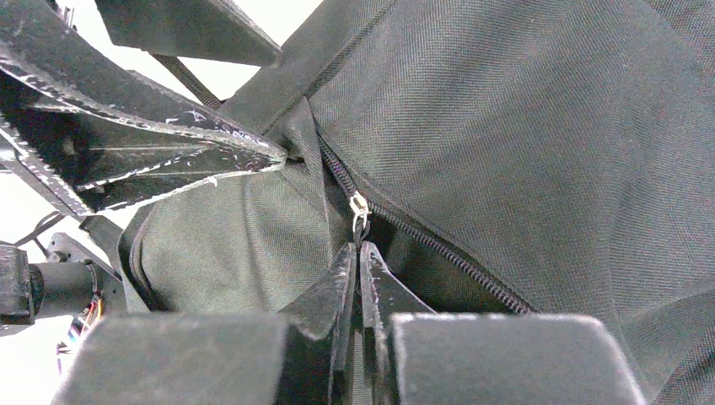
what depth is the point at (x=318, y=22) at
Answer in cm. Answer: 19.2 centimetres
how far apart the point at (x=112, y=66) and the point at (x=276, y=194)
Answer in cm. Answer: 10.6 centimetres
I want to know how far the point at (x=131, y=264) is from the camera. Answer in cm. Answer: 23.9 centimetres
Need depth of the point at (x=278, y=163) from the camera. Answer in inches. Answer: 6.5 inches
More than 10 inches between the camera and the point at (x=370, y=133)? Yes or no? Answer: no
